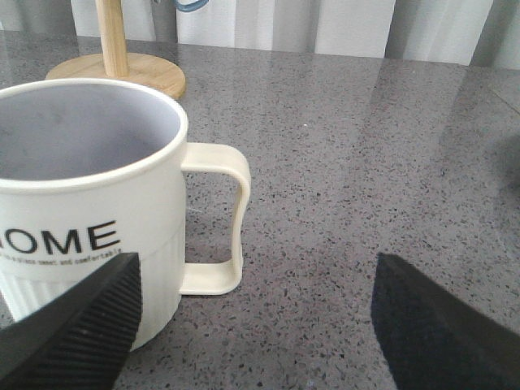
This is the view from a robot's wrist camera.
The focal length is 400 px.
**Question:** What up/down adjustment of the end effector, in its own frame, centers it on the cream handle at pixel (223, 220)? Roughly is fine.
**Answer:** down 38 mm

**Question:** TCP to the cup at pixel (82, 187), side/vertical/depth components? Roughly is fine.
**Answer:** left 54 mm; up 29 mm; forward 13 mm

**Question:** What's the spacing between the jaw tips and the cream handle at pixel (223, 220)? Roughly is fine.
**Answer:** 138 mm

